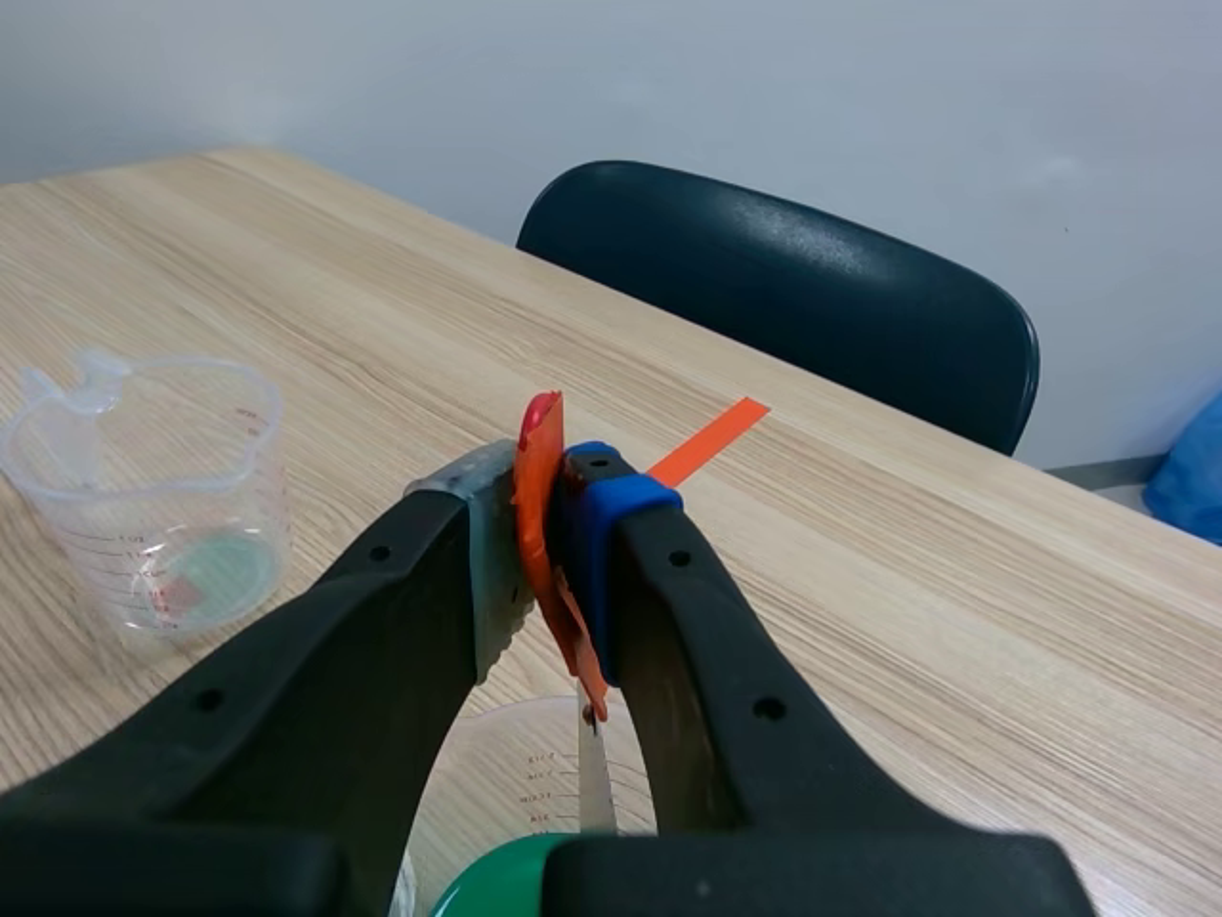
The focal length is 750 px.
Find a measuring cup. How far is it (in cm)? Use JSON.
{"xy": [146, 467], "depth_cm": 34.3}
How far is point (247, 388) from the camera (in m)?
0.319
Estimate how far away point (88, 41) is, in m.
0.708
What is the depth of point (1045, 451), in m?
1.536
